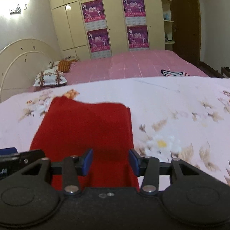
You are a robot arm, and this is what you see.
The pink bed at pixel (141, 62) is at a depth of 1371 millimeters.
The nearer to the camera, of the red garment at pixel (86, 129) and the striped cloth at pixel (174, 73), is the red garment.
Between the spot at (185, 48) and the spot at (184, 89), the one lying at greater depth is the spot at (185, 48).
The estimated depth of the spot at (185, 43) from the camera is 2495 millimeters.
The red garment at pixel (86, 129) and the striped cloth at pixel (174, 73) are 1076 millimeters apart.
